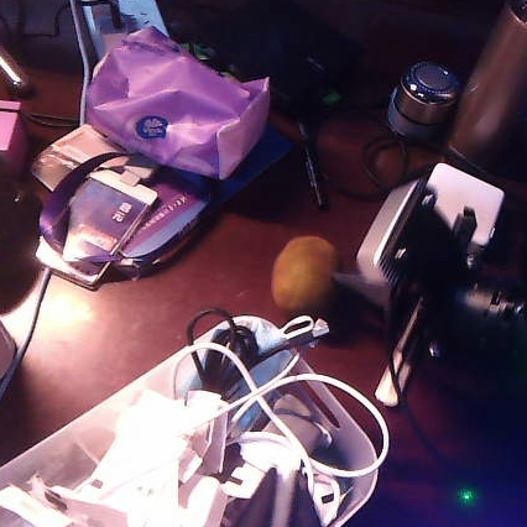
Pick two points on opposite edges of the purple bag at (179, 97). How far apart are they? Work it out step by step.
Real size ~ 9.5 cm
Endpoints: (153, 158), (196, 60)
Size in the image = sqrt((196 - 153)**2 + (158 - 60)**2) = 107 px
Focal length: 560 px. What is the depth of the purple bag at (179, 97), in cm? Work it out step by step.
Distance = focal length * real size / size in the image = 560 * 9.5 / 107 = 49.7 cm
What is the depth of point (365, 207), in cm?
57.8
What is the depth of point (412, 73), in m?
0.601
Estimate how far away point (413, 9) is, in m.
0.772
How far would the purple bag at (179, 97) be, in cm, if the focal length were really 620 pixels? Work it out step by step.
Distance = focal length * real size / size in the image = 620 * 9.5 / 107 = 55.0 cm
